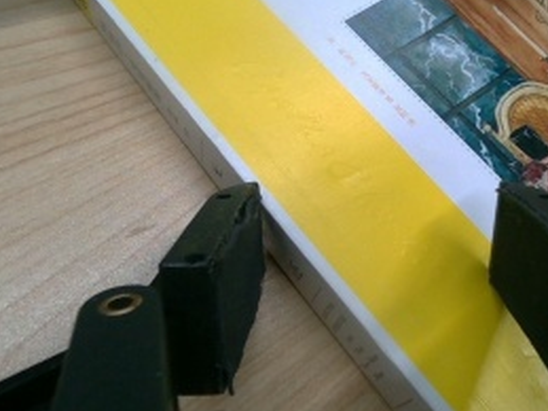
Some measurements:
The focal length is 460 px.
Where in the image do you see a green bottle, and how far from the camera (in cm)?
Not found

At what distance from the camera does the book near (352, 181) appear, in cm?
9.6cm

